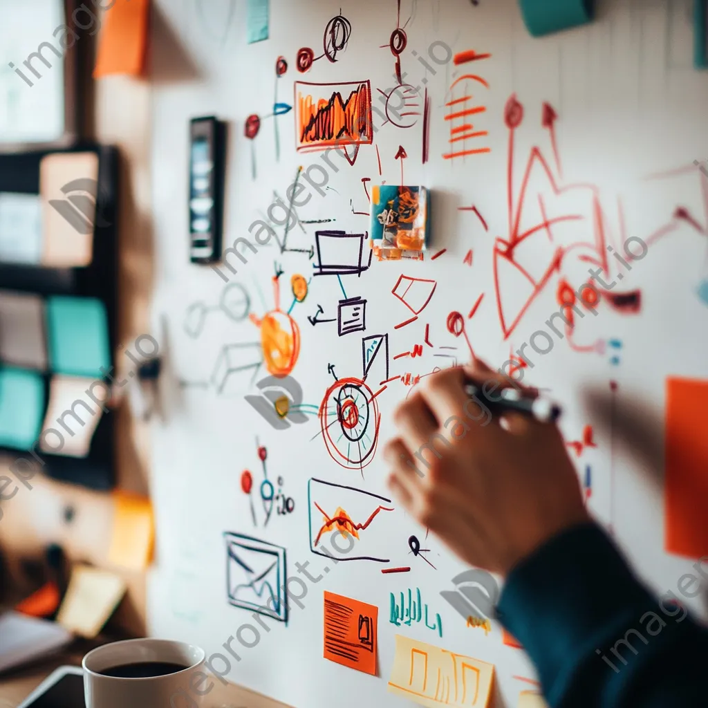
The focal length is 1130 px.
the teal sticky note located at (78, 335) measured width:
80 mm
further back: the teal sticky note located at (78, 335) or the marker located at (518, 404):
the teal sticky note
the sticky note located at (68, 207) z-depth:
1089 mm
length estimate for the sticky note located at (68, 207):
111 mm
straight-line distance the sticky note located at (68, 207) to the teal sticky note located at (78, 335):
124 mm
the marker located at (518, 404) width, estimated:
14 mm
